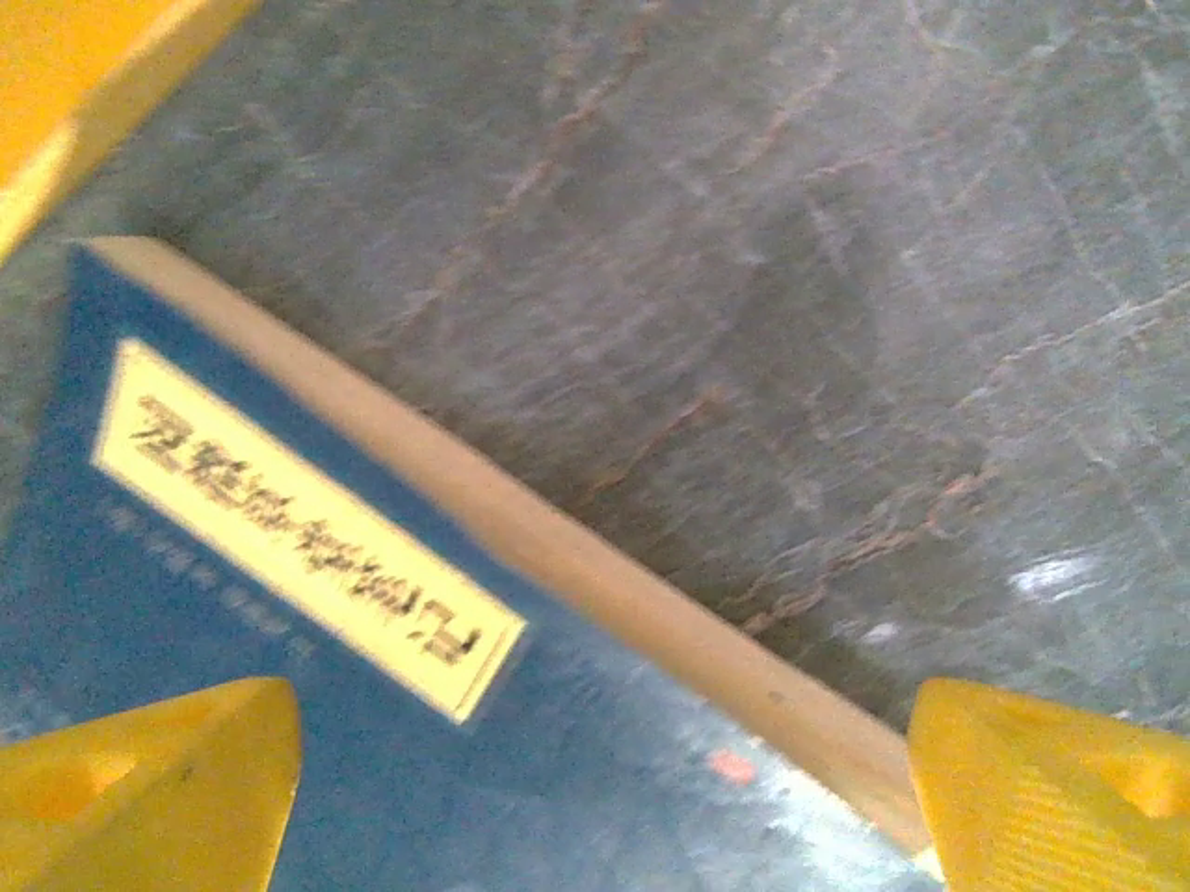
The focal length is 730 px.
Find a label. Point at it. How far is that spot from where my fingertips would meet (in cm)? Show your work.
Where the fingertips would meet: pixel (605, 713), depth ~ 9.3 cm
Label: pixel (175, 445), depth ~ 13.7 cm
Ahead = object depth - fingertip depth = 13.7 - 9.3 = 4.4 cm
Right of the fingertips ~ -8.2 cm
Down from the fingertips ~ -3.4 cm
Distance = sqrt(ahead**2 + right**2 + down**2) = sqrt(4.4**2 + (-8.2)**2 + (-3.4)**2) = 9.9 cm
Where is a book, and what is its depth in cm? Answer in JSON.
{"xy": [530, 720], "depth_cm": 13.2}
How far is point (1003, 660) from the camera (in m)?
0.124
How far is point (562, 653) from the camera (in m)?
0.124
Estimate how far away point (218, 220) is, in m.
0.139
